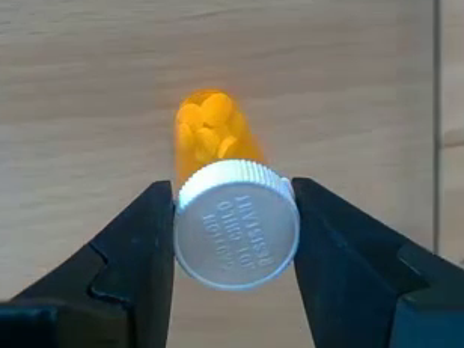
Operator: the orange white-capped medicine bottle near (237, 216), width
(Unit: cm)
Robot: 2.2 centimeters.
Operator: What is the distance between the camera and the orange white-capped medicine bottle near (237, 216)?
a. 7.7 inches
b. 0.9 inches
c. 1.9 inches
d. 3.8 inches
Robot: d
